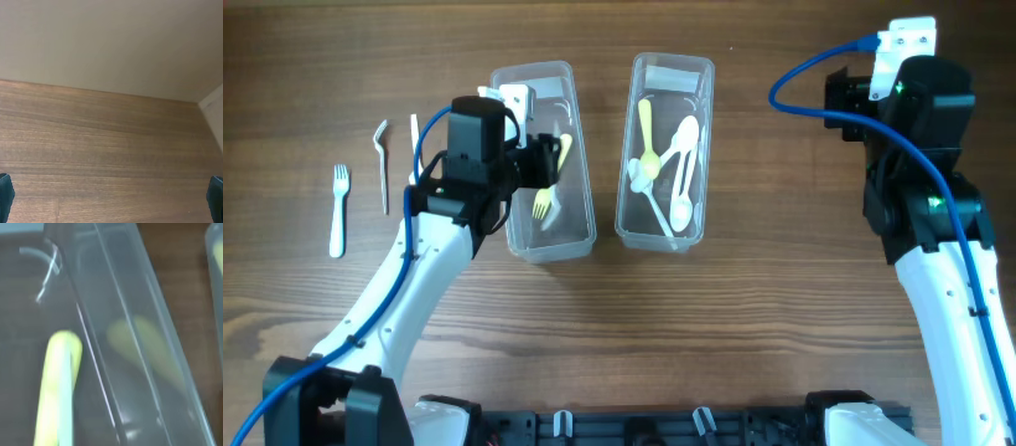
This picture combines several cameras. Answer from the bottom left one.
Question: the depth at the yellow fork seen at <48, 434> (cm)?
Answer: The depth is 23.5 cm.

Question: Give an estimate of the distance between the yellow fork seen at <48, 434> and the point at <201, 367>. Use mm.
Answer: ~119 mm

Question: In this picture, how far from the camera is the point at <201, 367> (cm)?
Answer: About 28.3 cm.

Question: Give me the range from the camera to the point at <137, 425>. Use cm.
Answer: I'd estimate 25.6 cm.

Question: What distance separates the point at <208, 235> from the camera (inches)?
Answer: About 12.6 in from the camera.

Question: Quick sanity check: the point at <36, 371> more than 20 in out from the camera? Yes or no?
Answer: No.

